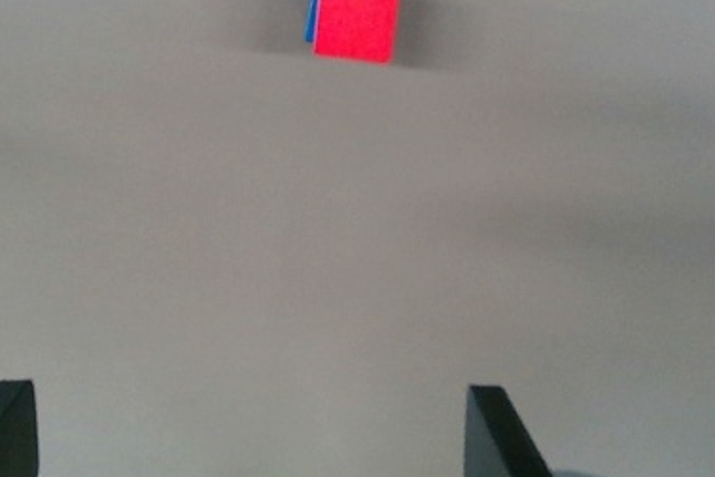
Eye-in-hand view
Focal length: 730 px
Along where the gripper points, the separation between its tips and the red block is 318 millimeters.
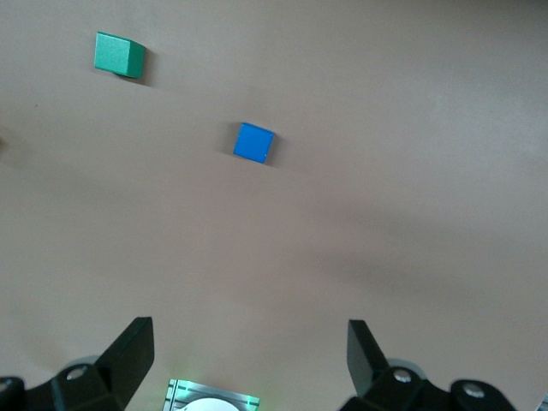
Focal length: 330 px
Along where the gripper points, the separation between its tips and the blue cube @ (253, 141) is 358 millimeters.
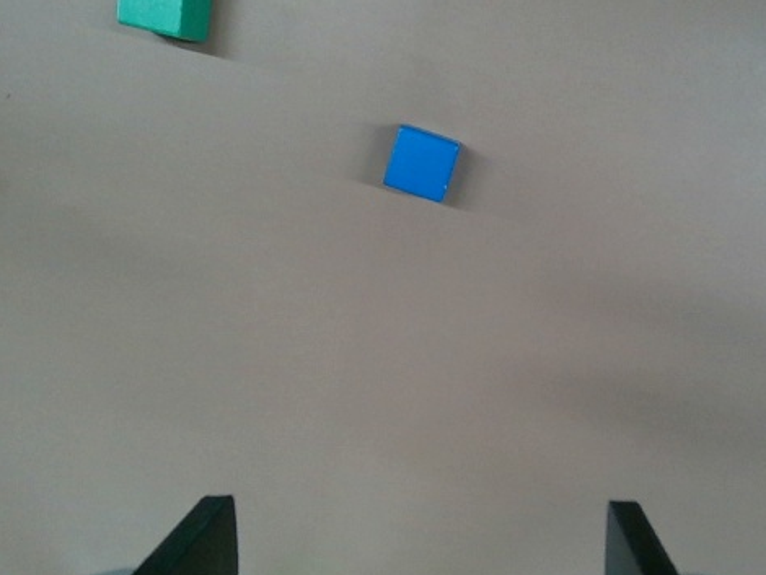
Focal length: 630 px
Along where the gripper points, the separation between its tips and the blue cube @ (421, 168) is 358 millimeters.
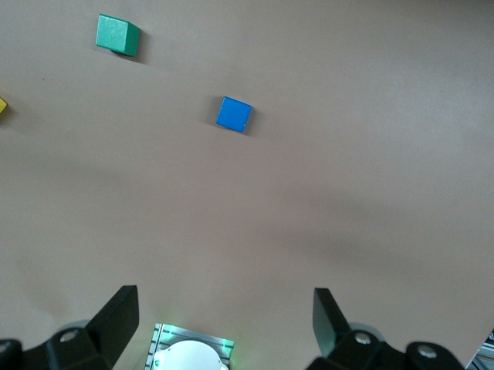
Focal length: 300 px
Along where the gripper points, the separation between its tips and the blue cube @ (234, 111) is 378 millimeters.
